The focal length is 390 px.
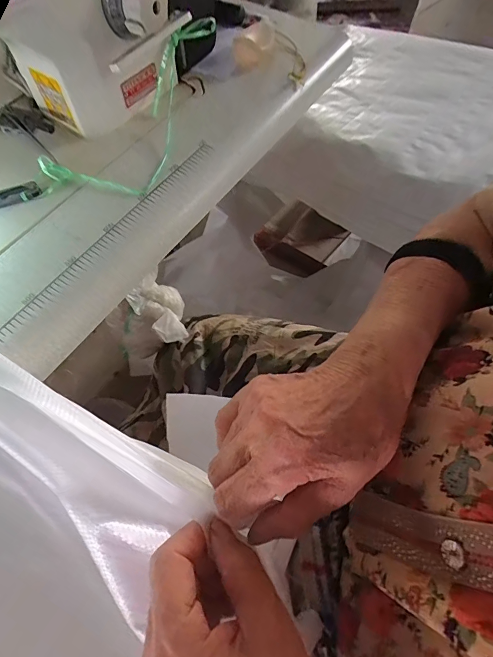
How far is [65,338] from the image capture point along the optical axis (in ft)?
1.122

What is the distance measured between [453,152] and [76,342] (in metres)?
0.591

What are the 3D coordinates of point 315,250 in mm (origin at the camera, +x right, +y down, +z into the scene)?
(192, -214, 1070)

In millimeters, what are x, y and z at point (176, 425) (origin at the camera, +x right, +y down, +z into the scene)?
(-63, 88, 351)

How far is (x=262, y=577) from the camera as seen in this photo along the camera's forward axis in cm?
18.9

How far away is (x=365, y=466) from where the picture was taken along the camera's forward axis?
0.666 ft

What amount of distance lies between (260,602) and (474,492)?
11.9cm

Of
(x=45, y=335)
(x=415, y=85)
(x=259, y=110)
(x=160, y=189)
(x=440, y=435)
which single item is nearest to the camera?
(x=440, y=435)

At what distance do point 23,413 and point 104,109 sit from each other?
1.109 feet

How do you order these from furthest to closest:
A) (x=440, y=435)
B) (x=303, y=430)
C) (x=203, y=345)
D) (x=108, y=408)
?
(x=108, y=408) > (x=203, y=345) > (x=440, y=435) > (x=303, y=430)

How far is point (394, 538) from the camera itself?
0.707ft

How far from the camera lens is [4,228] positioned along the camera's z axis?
373mm

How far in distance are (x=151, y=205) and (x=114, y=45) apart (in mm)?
158

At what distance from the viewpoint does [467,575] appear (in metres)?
0.184

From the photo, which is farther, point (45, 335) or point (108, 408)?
point (108, 408)

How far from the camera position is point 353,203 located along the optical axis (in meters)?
0.616

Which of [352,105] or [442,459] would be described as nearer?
[442,459]

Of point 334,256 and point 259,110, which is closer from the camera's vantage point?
point 259,110

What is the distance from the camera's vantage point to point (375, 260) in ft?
2.572

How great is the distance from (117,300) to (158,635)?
271mm

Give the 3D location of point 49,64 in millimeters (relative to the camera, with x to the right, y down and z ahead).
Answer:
(-189, -253, 372)

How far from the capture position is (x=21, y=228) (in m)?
0.376

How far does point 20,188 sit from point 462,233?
16.04 inches
